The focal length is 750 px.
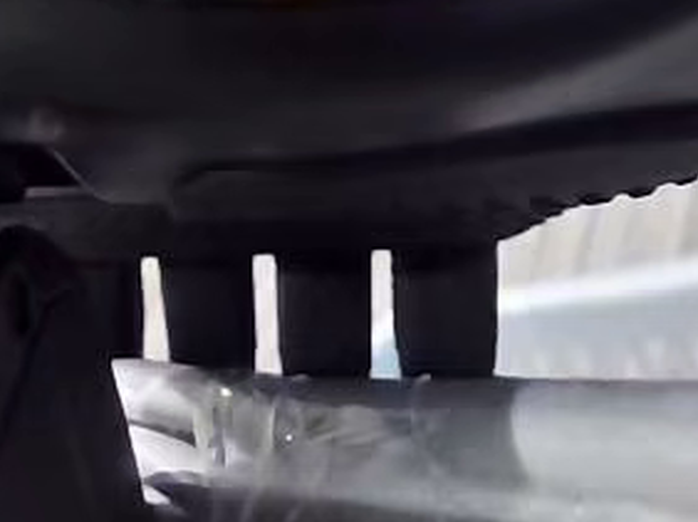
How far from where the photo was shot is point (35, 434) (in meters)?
0.059

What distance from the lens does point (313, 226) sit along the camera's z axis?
0.275 ft

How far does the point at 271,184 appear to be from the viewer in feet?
0.211

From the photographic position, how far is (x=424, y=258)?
0.333 ft

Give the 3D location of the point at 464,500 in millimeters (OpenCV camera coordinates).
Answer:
(12, 25, 79)

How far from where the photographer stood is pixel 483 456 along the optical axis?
0.257 ft

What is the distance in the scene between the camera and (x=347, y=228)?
0.281 ft

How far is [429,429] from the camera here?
3.23 inches

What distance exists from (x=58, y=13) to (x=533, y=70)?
0.033 meters

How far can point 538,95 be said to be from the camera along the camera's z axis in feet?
0.196

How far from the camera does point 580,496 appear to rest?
76mm

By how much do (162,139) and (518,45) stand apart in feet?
0.083

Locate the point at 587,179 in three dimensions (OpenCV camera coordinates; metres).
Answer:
(0.020, -0.007, 0.071)

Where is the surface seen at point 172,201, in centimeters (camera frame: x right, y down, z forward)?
(-1.5, -0.5, 6.4)
